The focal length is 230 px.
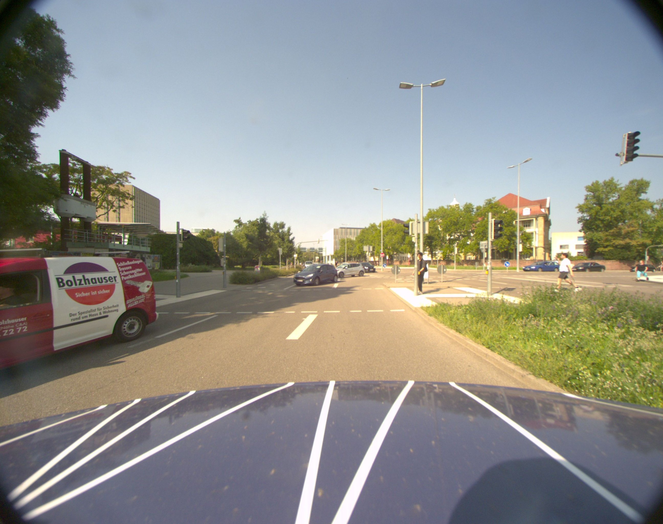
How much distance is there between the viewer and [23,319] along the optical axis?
335 centimetres

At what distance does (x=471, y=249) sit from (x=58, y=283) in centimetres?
7228

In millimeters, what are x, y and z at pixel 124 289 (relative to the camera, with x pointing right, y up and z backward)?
(-4291, -519, -4803)

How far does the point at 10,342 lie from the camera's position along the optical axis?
321cm

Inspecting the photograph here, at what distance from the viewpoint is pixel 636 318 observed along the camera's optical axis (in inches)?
163

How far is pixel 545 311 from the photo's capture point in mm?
5473

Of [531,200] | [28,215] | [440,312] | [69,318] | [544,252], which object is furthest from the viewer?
[544,252]

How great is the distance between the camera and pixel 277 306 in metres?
9.08

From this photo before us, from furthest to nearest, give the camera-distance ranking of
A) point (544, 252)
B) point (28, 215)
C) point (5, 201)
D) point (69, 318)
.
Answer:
point (544, 252), point (28, 215), point (5, 201), point (69, 318)

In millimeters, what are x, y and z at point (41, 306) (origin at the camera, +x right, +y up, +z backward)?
(-4462, -643, -3570)

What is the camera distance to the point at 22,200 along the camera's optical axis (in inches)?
397

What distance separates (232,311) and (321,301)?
3.53 metres

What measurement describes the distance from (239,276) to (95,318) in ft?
44.7

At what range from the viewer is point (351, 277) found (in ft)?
80.7

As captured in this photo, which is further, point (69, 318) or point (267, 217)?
point (267, 217)

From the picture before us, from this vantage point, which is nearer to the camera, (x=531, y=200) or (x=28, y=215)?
(x=28, y=215)

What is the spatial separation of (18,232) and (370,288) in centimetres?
1899

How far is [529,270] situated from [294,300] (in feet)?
107

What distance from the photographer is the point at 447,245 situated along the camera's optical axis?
231 ft

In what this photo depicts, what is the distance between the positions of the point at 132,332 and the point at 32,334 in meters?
1.53

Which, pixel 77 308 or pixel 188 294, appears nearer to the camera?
pixel 77 308

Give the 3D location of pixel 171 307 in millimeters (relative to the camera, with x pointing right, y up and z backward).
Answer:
(-6347, -1700, -9169)

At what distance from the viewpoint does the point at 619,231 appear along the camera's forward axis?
2076 inches
